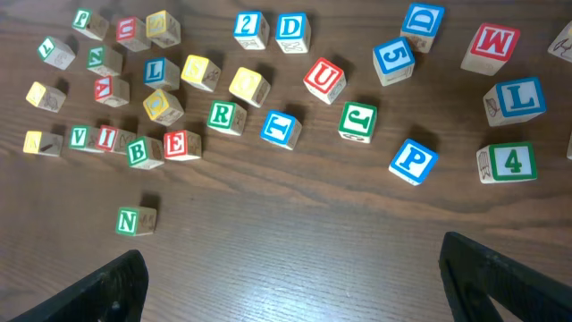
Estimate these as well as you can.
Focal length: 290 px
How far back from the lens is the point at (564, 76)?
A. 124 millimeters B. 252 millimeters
B
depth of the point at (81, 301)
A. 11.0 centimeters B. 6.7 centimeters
B
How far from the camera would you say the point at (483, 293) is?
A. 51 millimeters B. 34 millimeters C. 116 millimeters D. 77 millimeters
D
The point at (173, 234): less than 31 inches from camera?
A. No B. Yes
B
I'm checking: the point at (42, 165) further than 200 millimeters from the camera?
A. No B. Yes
B
